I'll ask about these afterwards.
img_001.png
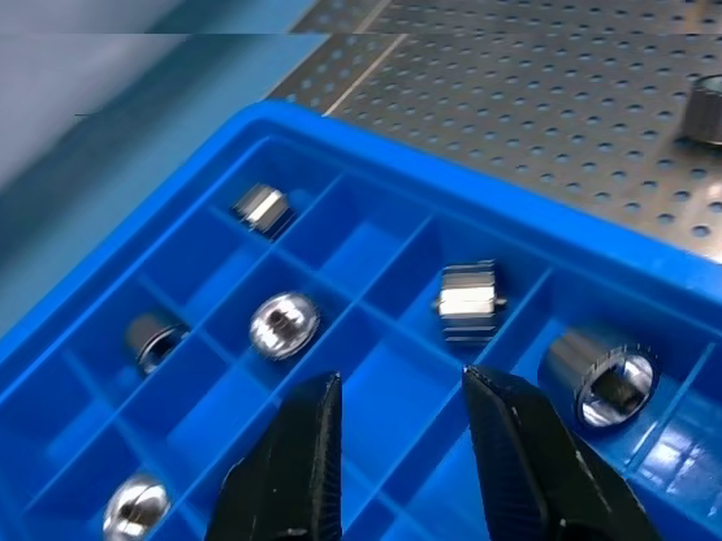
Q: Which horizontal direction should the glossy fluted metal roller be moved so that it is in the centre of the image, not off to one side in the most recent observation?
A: Left.
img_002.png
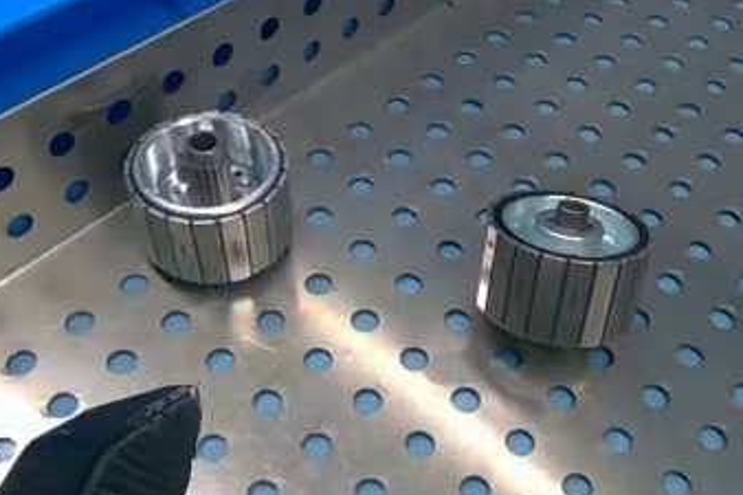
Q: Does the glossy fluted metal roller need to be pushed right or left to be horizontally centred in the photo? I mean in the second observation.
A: Right.
